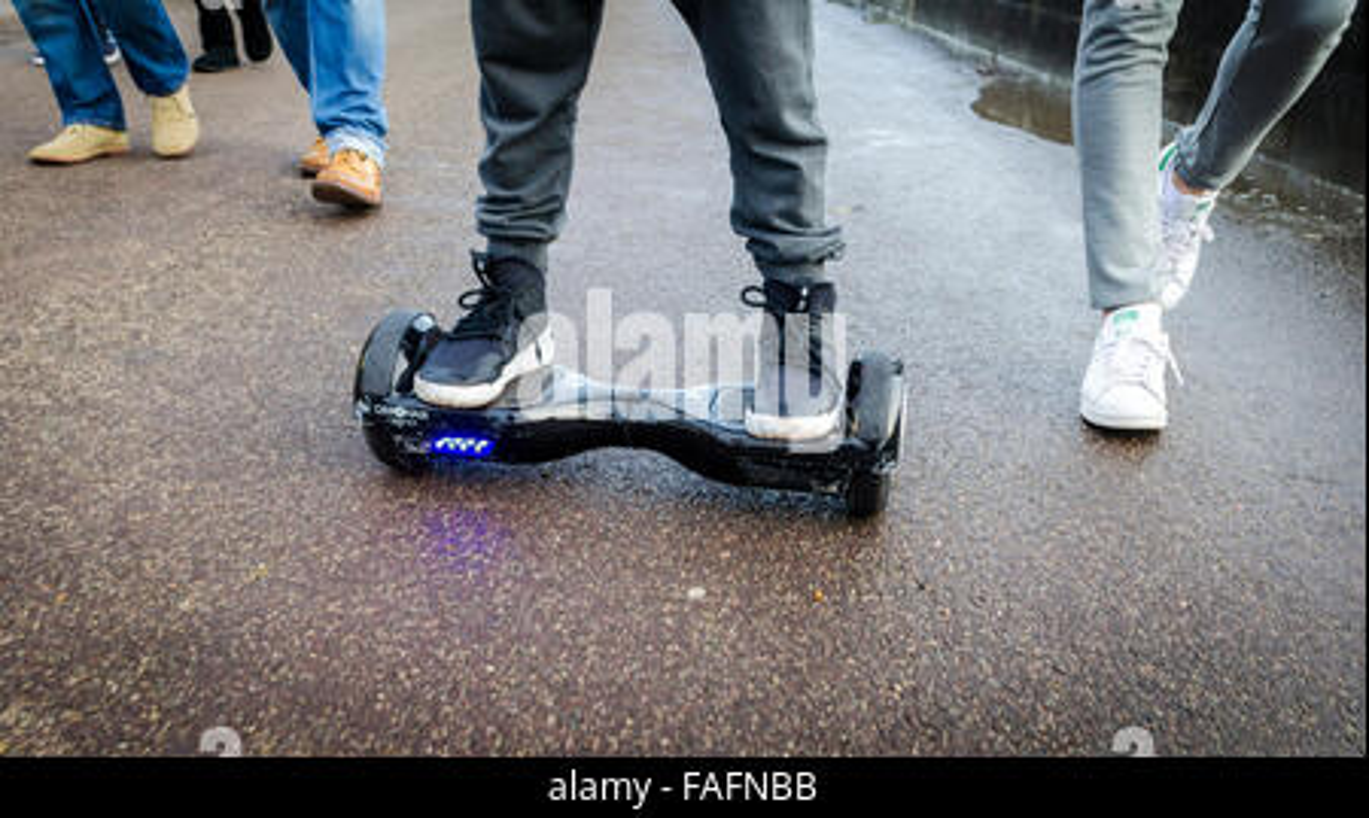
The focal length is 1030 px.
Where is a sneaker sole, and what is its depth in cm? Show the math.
Location: (491, 387)
Opposite edges: (427, 402), (555, 348)
Size in pixels = √((555 - 427)² + (402 - 348)²) = 139 px
Actual size ≈ 15.4 cm
Distance = focal length × actual size / size in pixels = 1030 × 15.4 / 139 = 114.1 cm
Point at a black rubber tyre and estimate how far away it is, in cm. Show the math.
Location: (387, 378)
Opposite edges: (384, 463), (397, 311)
Size in pixels = √((397 - 384)² + (463 - 311)²) = 153 px
Actual size ≈ 16.1 cm
Distance = focal length × actual size / size in pixels = 1030 × 16.1 / 153 = 108.4 cm
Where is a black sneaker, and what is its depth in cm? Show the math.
Location: (795, 363)
Opposite edges: (792, 287), (798, 439)
Size in pixels = √((798 - 792)² + (439 - 287)²) = 152 px
Actual size ≈ 15.7 cm
Distance = focal length × actual size / size in pixels = 1030 × 15.7 / 152 = 106.4 cm
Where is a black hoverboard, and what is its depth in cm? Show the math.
Location: (628, 421)
Opposite edges: (354, 396), (895, 445)
Size in pixels = √((895 - 354)² + (445 - 396)²) = 543 px
Actual size ≈ 56.3 cm
Distance = focal length × actual size / size in pixels = 1030 × 56.3 / 543 = 106.8 cm
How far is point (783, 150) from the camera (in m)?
1.033
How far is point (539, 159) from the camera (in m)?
1.144
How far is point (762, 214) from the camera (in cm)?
106.4
